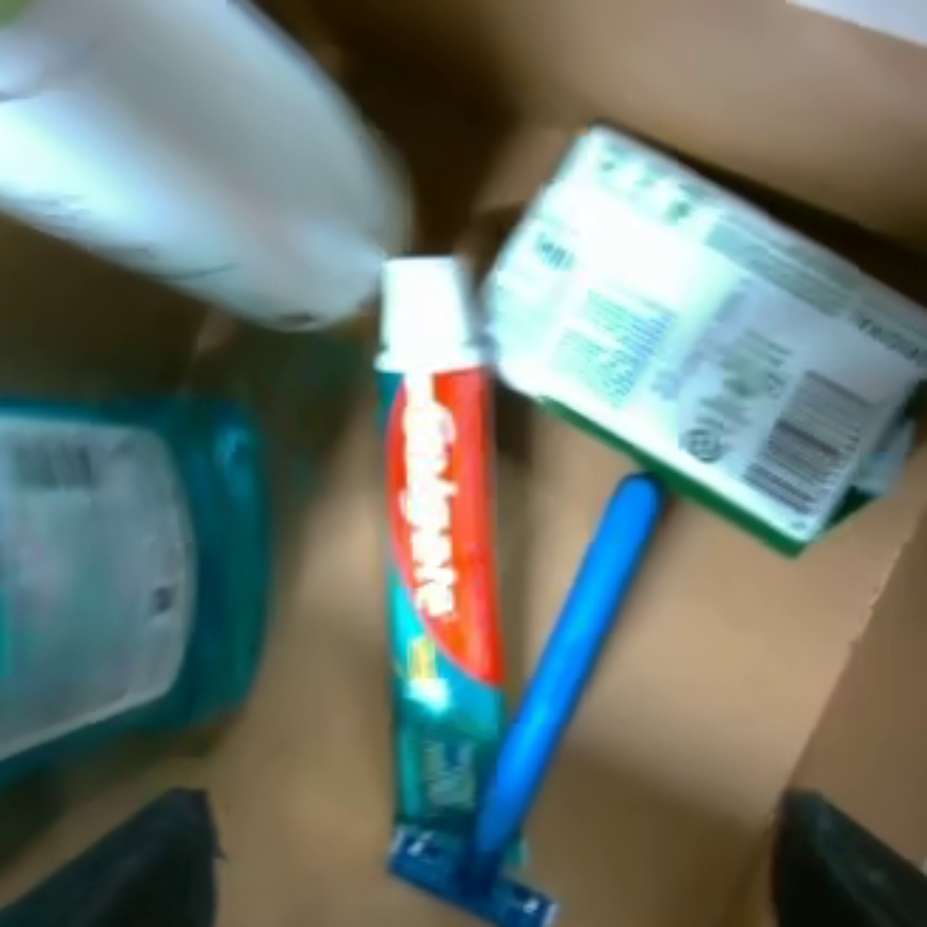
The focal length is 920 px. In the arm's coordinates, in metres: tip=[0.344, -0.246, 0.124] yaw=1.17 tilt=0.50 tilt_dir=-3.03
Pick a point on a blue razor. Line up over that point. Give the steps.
Blue razor: pixel (558, 679)
Where the gripper would land: (632, 643)
Offset right in the image ~ -0.017 m
Offset up in the image ~ -0.007 m
Image right, in the arm's axes = (cos(yaw), sin(yaw)) = (cos(1.17), sin(1.17)) = (0.390, 0.921)
Image up, in the arm's axes = (-sin(yaw), cos(yaw)) = (-0.921, 0.390)
Move = offset right * image right + offset up * image up = -0.017 * (0.390, 0.921) + (-0.007) * (-0.921, 0.390) = (0.000, -0.018) m
Goal = tip + move = (0.344, -0.246) + (0.000, -0.018) = (0.344, -0.264) m
Length of the move = sqrt(0.000**2 + (-0.018)**2) = 0.018 m
Already lined up (within 0.02 m)? 0.018 < 0.02, so yes
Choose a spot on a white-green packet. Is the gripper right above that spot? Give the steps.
White-green packet: pixel (727, 337)
Where the gripper would land: (632, 643)
Offset right in the image ~ 0.021 m
Offset up in the image ~ 0.068 m
Image right, in the arm's axes = (cos(yaw), sin(yaw)) = (cos(1.17), sin(1.17)) = (0.390, 0.921)
Image up, in the arm's axes = (-sin(yaw), cos(yaw)) = (-0.921, 0.390)
Move = offset right * image right + offset up * image up = 0.021 * (0.390, 0.921) + 0.068 * (-0.921, 0.390) = (-0.054, 0.046) m
Goal = tip + move = (0.344, -0.246) + (-0.054, 0.046) = (0.290, -0.200) m
Length of the move = sqrt((-0.054)**2 + 0.046**2) = 0.071 m
Lined up (within 0.02 m)? 0.071 >= 0.02, so no
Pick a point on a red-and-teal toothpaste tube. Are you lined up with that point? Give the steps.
Red-and-teal toothpaste tube: pixel (439, 566)
Where the gripper would land: (632, 643)
Offset right in the image ~ -0.039 m
Offset up in the image ~ 0.019 m
Image right, in the arm's axes = (cos(yaw), sin(yaw)) = (cos(1.17), sin(1.17)) = (0.390, 0.921)
Image up, in the arm's axes = (-sin(yaw), cos(yaw)) = (-0.921, 0.390)
Move = offset right * image right + offset up * image up = -0.039 * (0.390, 0.921) + 0.019 * (-0.921, 0.390) = (-0.033, -0.029) m
Goal = tip + move = (0.344, -0.246) + (-0.033, -0.029) = (0.311, -0.275) m
Length of the move = sqrt((-0.033)**2 + (-0.029)**2) = 0.044 m
Lined up (within 0.02 m)? 0.044 >= 0.02, so no
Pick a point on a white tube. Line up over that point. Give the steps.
White tube: pixel (77, 142)
Where the gripper would land: (632, 643)
Offset right in the image ~ -0.048 m
Offset up in the image ~ 0.074 m
Image right, in the arm's axes = (cos(yaw), sin(yaw)) = (cos(1.17), sin(1.17)) = (0.390, 0.921)
Image up, in the arm's axes = (-sin(yaw), cos(yaw)) = (-0.921, 0.390)
Move = offset right * image right + offset up * image up = -0.048 * (0.390, 0.921) + 0.074 * (-0.921, 0.390) = (-0.087, -0.015) m
Goal = tip + move = (0.344, -0.246) + (-0.087, -0.015) = (0.257, -0.261) m
Length of the move = sqrt((-0.087)**2 + (-0.015)**2) = 0.088 m
Already lined up (within 0.02 m)? 0.088 >= 0.02, so no
